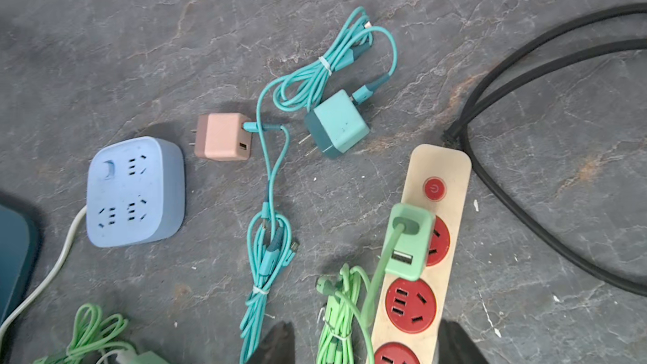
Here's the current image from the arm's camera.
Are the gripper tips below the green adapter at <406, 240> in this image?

Yes

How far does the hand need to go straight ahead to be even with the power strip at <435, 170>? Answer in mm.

144 mm

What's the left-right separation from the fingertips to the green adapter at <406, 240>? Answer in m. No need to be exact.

Right: 0.02 m

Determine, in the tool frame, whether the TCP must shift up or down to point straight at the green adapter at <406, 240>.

Down

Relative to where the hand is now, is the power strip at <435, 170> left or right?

Right

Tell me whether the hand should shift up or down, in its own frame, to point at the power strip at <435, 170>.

Down

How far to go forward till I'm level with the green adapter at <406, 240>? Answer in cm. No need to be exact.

8 cm

